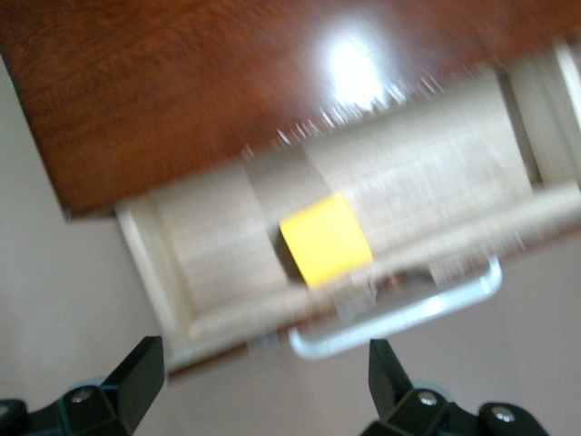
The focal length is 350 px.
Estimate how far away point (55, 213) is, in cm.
41.1
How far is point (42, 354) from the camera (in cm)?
41.7
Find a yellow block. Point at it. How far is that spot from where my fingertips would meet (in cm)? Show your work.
Where the fingertips would meet: at (269, 347), depth: about 16.4 cm
Yellow block: at (325, 240), depth: about 27.1 cm
Ahead = object depth - fingertip depth = 27.1 - 16.4 = 10.7 cm
Right of the fingertips: about 3.6 cm
Down from the fingertips: about -4.4 cm
Total distance = sqrt(ahead^2 + right^2 + down^2) = sqrt(10.7^2 + 3.6^2 + (-4.4)^2) = 12.1 cm
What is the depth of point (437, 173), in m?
0.294
